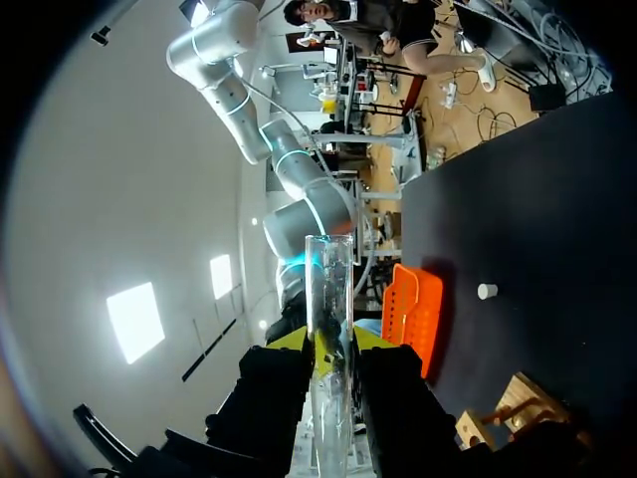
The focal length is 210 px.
range to the test tube near (328,299) ... 10.2 centimeters
range to the spot at pixel (340,287) ... 10.2 centimeters
real distance the spot at pixel (481,319) to the test tube near (328,299) ... 29.5 centimeters
dist the spot at pixel (432,359) to the spot at pixel (176,135) ... 280.4 centimeters
